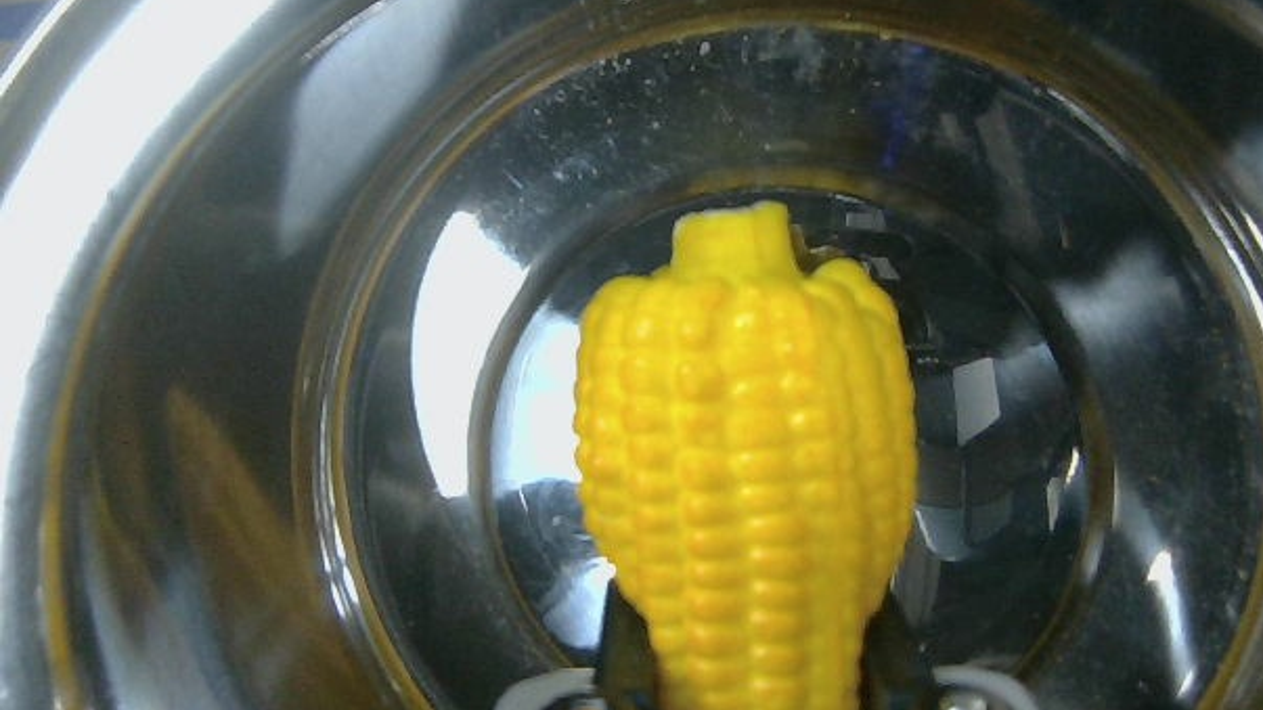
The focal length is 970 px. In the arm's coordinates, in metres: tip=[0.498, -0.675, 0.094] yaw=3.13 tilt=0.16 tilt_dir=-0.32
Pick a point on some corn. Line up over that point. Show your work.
Corn: at (746, 455)
Spot straight below the gripper: (747, 629)
Error right in the image: about 0.004 m
Error up in the image: about 0.036 m
Image right, in the arm's axes = (cos(yaw), sin(yaw)) = (cos(3.13), sin(3.13)) = (-1.000, 0.012)
Image up, in the arm's axes = (-sin(yaw), cos(yaw)) = (-0.012, -1.000)
Move = error right * image right + error up * image up = 0.004 * (-1.000, 0.012) + 0.036 * (-0.012, -1.000) = (-0.004, -0.036) m
Goal = tip + move = (0.498, -0.675) + (-0.004, -0.036) = (0.494, -0.711) m
Distance to move = sqrt((-0.004)^2 + (-0.036)^2) = 0.036 m
Lined up already (within 0.02 m)? 0.036 >= 0.02, so no
